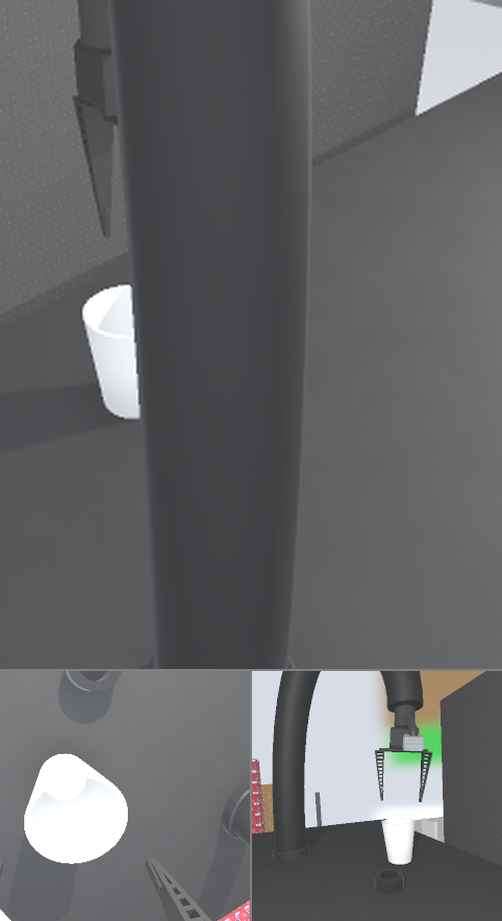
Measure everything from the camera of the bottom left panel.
The cup near (74, 812) is at a depth of 228mm.
Going straight from the cup near (74, 812) to the spot at pixel (115, 776) covers 61mm.
The range from the camera to the spot at pixel (48, 679) is 193mm.
